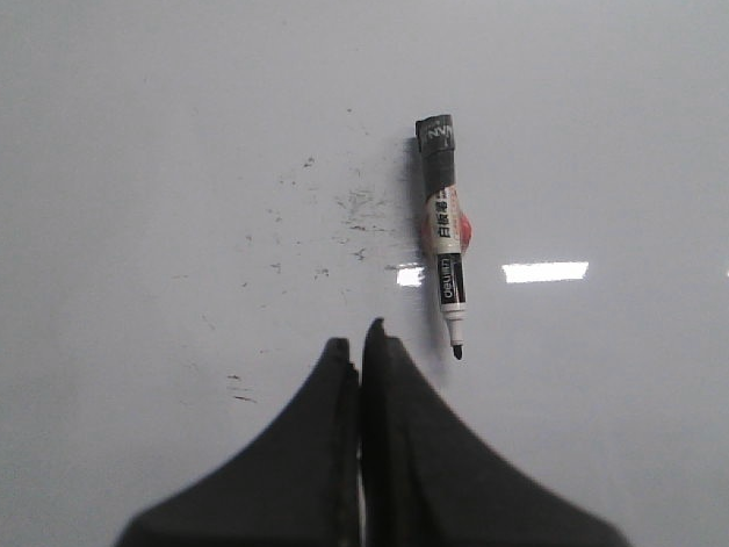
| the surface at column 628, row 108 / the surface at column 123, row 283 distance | 12.8 inches. |
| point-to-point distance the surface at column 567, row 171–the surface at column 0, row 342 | 13.8 inches. |
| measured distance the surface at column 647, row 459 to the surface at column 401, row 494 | 12.3 inches. |
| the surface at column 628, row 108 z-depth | 13.8 inches. |
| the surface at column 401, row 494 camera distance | 2.9 inches. |
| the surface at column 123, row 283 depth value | 13.3 inches. |
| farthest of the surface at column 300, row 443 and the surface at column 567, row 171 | The surface at column 567, row 171. |
